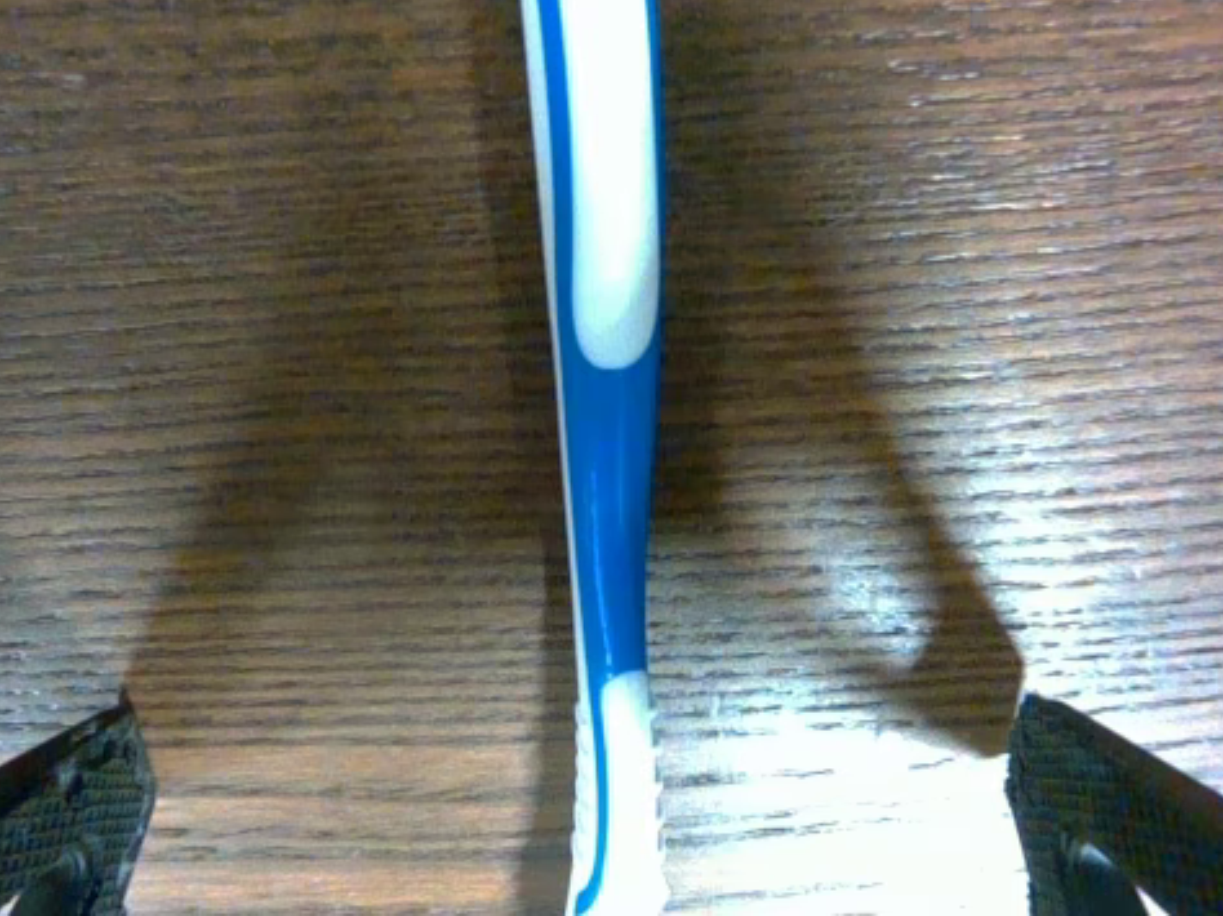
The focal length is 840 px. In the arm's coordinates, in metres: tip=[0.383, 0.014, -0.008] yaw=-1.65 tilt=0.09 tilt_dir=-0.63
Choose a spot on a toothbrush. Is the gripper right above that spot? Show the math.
Toothbrush: pixel (589, 24)
Going straight down, the gripper lands at: (546, 735)
Error right in the picture ~ 0.002 m
Error up in the picture ~ 0.073 m
Picture right, in the arm's axes = (cos(yaw), sin(yaw)) = (cos(-1.65), sin(-1.65)) = (-0.079, -0.997)
Picture up, in the arm's axes = (-sin(yaw), cos(yaw)) = (0.997, -0.079)
Move = error right * picture right + error up * picture up = 0.002 * (-0.079, -0.997) + 0.073 * (0.997, -0.079) = (0.073, -0.008) m
Goal = tip + move = (0.383, 0.014) + (0.073, -0.008) = (0.456, 0.006) m
Length of the move = sqrt(0.073**2 + (-0.008)**2) = 0.073 m
Lined up (within 0.02 m)? 0.073 >= 0.02, so no
